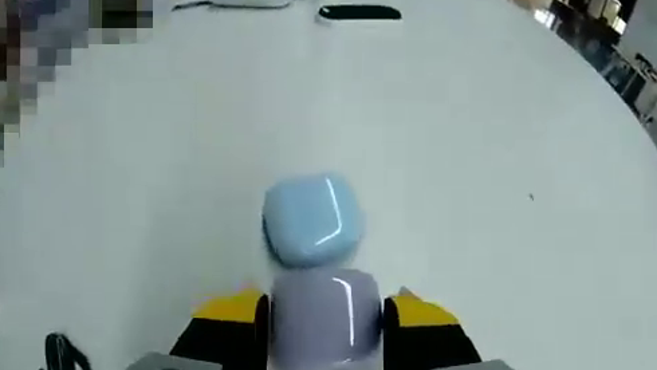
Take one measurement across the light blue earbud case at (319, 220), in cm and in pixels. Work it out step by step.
Actual size ≈ 5.2 cm
Edges: (262, 228), (363, 214)
Size in pixels = √((363 − 262)² + (228 − 214)²) = 102 px
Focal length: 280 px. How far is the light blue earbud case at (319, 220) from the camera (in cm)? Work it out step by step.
Distance from the camera = focal length × actual size / size in pixels = 280 × 5.2 / 102 = 14.3 cm
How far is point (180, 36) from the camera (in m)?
0.295
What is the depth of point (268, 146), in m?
0.189
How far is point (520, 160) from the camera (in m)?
0.205
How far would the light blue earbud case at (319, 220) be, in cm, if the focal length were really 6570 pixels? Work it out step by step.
Distance from the camera = focal length × actual size / size in pixels = 6570 × 5.2 / 102 = 334.9 cm
